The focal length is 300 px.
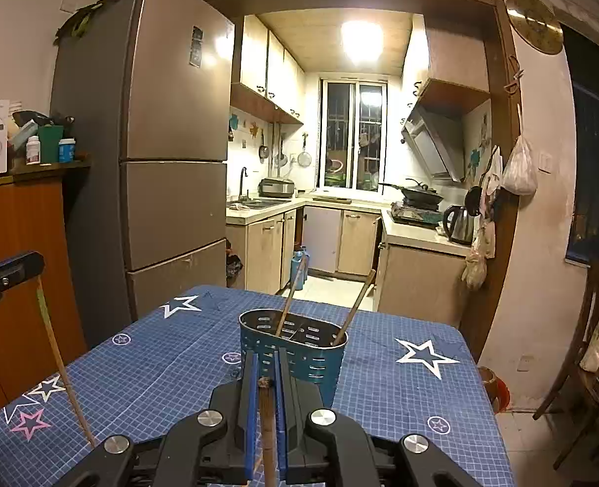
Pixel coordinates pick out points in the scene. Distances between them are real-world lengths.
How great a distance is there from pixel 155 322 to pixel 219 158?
795mm

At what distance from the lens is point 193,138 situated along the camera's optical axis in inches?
40.83

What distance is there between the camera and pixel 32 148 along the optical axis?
60.7 cm

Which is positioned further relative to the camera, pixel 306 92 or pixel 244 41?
pixel 306 92

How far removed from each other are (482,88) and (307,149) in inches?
92.09

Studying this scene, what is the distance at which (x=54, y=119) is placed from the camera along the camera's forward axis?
72.8cm

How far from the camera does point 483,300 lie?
4.284ft

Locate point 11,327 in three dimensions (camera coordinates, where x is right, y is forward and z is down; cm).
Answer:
(-86.6, 58.0, 22.8)

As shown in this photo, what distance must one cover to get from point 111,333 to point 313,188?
287.0cm

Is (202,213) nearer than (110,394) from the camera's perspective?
No

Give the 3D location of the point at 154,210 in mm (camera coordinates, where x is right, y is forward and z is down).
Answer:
(-463, 900, -117)

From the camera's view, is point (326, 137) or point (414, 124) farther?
point (326, 137)

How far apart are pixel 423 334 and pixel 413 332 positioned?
0.091 feet

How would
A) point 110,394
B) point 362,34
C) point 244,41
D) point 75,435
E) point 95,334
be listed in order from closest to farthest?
point 75,435
point 110,394
point 95,334
point 244,41
point 362,34

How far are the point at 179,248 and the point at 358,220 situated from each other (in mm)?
2190

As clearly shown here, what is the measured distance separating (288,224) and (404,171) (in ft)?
5.133

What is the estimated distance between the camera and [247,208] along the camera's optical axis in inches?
86.09

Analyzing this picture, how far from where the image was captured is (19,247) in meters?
0.621

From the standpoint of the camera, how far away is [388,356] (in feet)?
1.899

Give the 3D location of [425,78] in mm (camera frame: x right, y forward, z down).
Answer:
(722, 1421, -930)

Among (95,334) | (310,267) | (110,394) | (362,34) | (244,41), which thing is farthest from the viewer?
(310,267)

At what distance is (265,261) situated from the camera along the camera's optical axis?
84.39 inches

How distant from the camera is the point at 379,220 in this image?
2897mm
